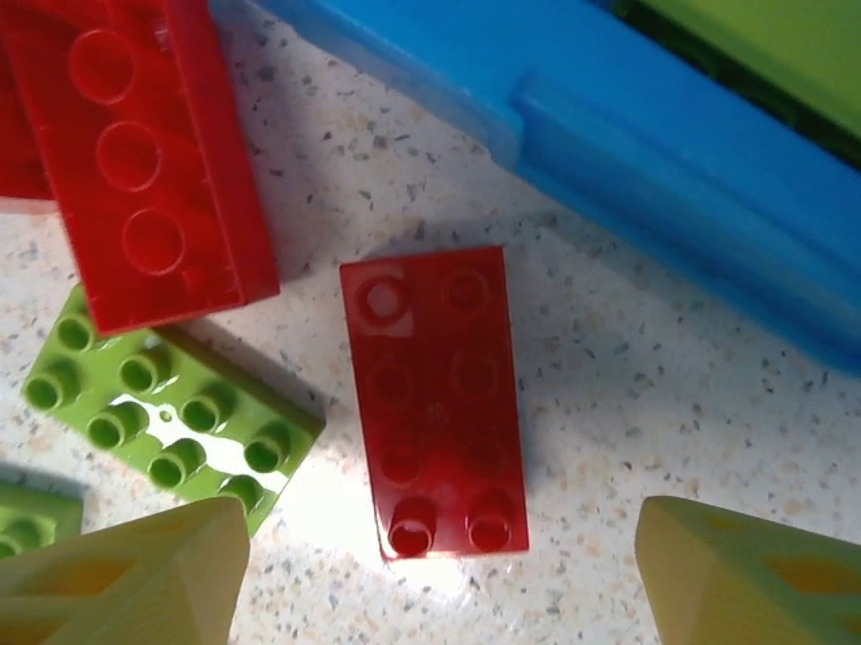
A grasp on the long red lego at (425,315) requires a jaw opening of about 3.1 cm.
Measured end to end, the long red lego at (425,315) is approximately 6.2 cm.
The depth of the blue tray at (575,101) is 6.0 cm.
